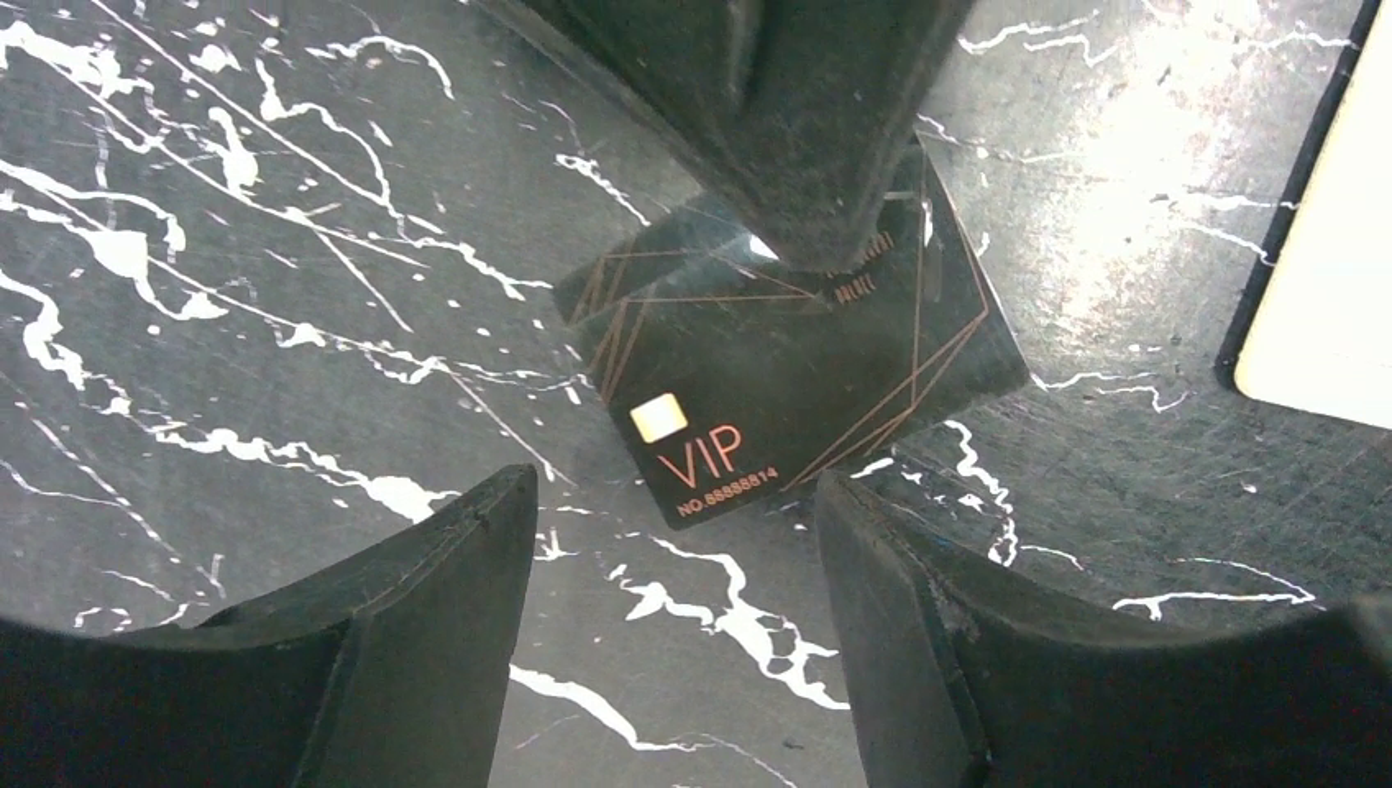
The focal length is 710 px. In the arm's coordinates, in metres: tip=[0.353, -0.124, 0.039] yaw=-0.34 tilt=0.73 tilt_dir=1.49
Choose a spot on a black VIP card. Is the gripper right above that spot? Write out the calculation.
Black VIP card: pixel (788, 370)
Where the gripper would land: (687, 465)
Gap right in the image ≈ 0.023 m
Gap up in the image ≈ 0.023 m
Image right, in the arm's axes = (cos(yaw), sin(yaw)) = (cos(-0.34), sin(-0.34)) = (0.943, -0.333)
Image up, in the arm's axes = (-sin(yaw), cos(yaw)) = (0.333, 0.943)
Move = gap right * image right + gap up * image up = 0.023 * (0.943, -0.333) + 0.023 * (0.333, 0.943) = (0.029, 0.014) m
Goal = tip + move = (0.353, -0.124) + (0.029, 0.014) = (0.382, -0.110) m
Length of the move = sqrt(0.029^2 + 0.014^2) = 0.032 m
Lined up (within 0.02 m)? 0.032 >= 0.02, so no
